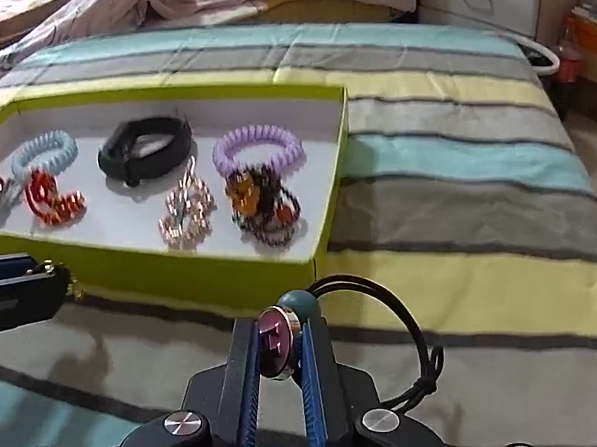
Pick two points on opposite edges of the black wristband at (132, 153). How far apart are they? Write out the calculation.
Physical size ≈ 6.2 cm
Edges: (99, 166), (191, 132)
Size in pixels = √((191 − 99)² + (166 − 132)²) = 98 px
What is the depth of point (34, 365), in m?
0.184
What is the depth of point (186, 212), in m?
0.248
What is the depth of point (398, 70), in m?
0.365
